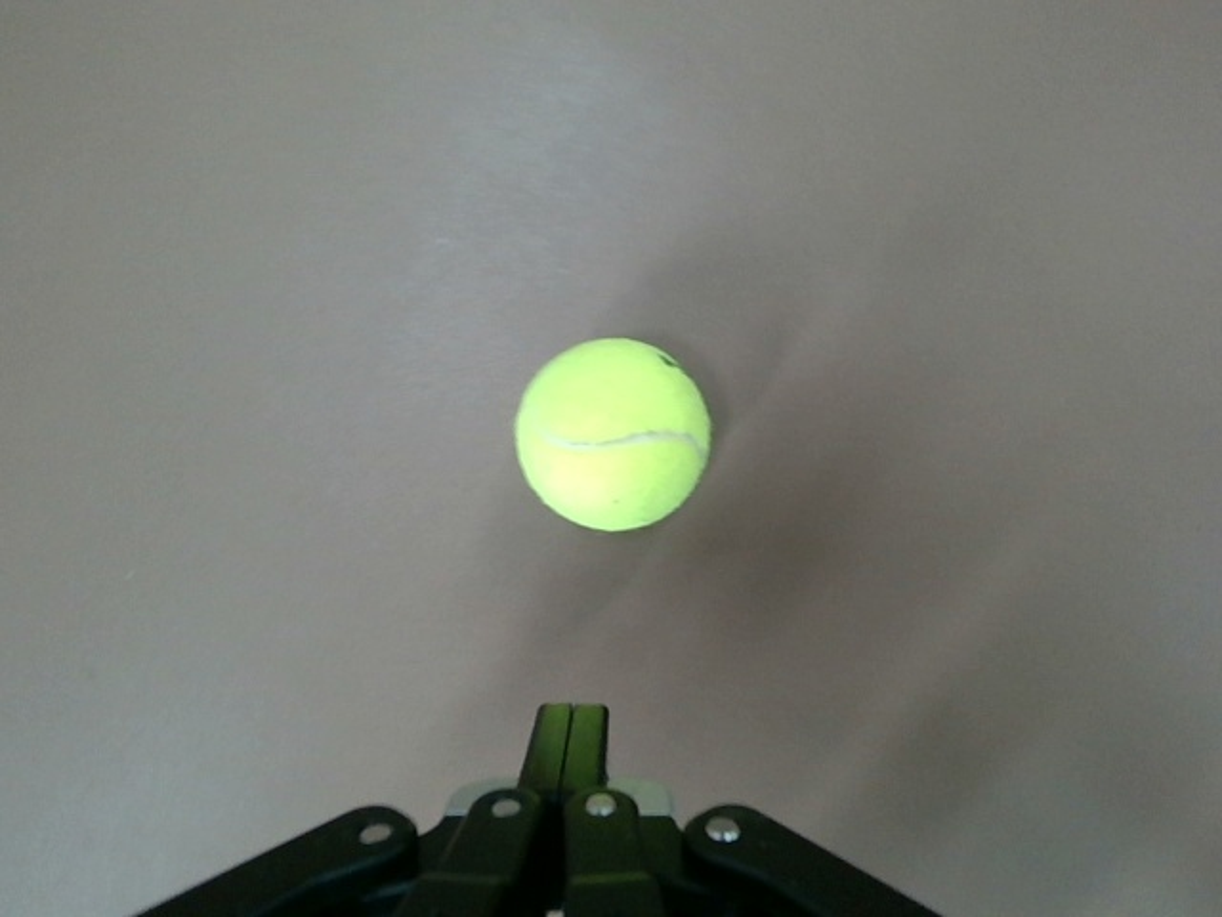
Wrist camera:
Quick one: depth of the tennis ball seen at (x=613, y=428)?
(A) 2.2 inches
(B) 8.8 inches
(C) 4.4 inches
(B) 8.8 inches

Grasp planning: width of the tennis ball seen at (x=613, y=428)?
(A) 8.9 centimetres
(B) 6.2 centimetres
(B) 6.2 centimetres

